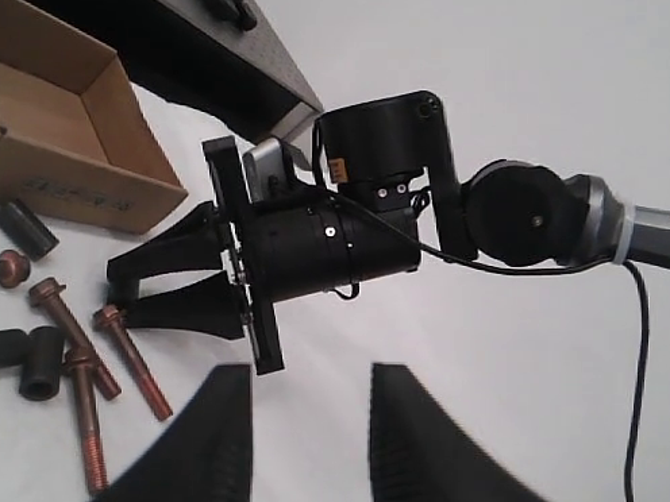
In this photo, of point (272, 497) and point (419, 499), the one closer to the camera is point (419, 499).
Checking point (255, 339) against point (99, 96), the farther from the camera turns out to be point (99, 96).
Comparing how far point (550, 321) and point (227, 305) are from the camera, the farther is point (550, 321).
The distance from the camera to point (615, 26) is 81.0 centimetres.
Measured in 3D, the distance from point (99, 96) to point (272, 497) is 32.6 centimetres.
The segment joining point (255, 339) and point (615, 26) has a length of 67.2 centimetres.
The distance from point (550, 321) to point (227, 305) is 55.5 centimetres.
